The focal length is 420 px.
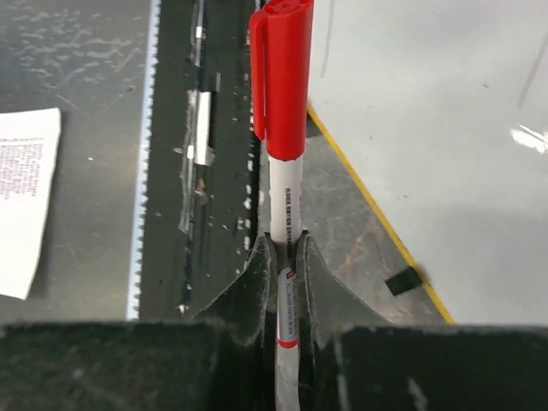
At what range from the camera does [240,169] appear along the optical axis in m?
0.37

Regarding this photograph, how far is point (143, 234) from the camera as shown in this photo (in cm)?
40.7

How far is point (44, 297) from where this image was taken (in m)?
0.46

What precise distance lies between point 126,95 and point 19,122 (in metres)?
0.16

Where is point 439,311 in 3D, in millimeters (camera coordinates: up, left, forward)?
(-74, -115, 286)

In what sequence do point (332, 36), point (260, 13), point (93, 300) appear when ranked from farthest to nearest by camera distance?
point (93, 300)
point (332, 36)
point (260, 13)

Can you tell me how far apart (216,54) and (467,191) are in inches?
10.71

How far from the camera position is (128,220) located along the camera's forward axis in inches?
16.41

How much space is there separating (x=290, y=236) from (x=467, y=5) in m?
0.14

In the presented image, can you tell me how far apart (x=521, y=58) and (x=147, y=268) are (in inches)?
13.42

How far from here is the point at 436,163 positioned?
9.07 inches

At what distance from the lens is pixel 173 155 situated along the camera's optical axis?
15.78 inches

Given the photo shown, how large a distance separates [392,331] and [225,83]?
1.241 feet

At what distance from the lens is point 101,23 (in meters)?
0.47

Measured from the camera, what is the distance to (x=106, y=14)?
46.5cm

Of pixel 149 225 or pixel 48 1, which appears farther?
pixel 48 1

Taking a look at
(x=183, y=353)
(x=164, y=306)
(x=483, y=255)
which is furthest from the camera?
(x=164, y=306)

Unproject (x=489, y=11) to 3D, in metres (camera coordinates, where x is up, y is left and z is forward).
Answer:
(0.087, -0.097, 0.181)

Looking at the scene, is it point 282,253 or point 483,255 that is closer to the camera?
point 282,253

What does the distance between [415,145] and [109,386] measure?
0.764 ft

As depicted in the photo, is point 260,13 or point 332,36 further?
point 332,36

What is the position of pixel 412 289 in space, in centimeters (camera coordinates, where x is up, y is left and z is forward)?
(-5.4, -9.0, 26.7)

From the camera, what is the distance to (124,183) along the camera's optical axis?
42.4 cm
